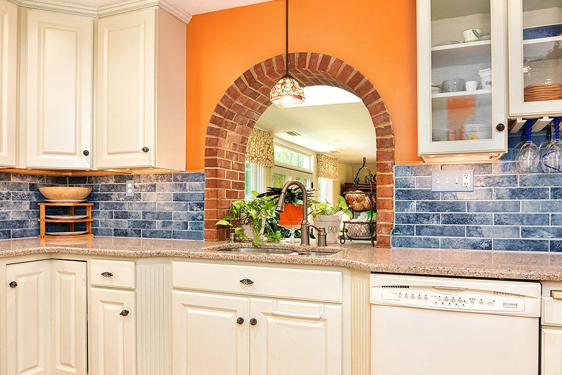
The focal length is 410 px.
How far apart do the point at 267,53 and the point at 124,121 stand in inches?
40.4

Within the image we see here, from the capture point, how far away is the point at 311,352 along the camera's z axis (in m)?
1.90

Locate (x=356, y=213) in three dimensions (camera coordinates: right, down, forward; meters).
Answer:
(0.51, 0.17, 2.74)

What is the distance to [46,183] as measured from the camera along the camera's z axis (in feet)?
10.3

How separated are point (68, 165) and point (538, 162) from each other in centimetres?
278

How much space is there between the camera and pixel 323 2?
2557 mm

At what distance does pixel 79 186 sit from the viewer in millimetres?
3219

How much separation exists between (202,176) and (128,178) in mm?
628

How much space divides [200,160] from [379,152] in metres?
1.23

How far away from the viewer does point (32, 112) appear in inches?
105

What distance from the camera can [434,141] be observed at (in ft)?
6.55

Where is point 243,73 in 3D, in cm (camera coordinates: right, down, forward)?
(-25, -75, 276)

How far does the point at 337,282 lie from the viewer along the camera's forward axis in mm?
1880

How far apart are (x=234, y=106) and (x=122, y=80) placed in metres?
0.73

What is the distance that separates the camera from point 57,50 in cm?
272

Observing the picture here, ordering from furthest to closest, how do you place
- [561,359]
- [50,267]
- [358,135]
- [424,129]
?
[358,135], [50,267], [424,129], [561,359]

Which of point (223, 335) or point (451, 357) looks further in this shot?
point (223, 335)

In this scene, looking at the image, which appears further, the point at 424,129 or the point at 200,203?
the point at 200,203

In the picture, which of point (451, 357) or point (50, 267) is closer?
point (451, 357)

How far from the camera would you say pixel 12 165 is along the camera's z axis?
8.49 ft

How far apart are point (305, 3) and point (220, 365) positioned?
85.4 inches

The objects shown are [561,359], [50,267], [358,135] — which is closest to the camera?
[561,359]

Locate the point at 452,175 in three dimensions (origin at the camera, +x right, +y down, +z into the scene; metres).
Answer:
(0.93, -0.06, 2.22)
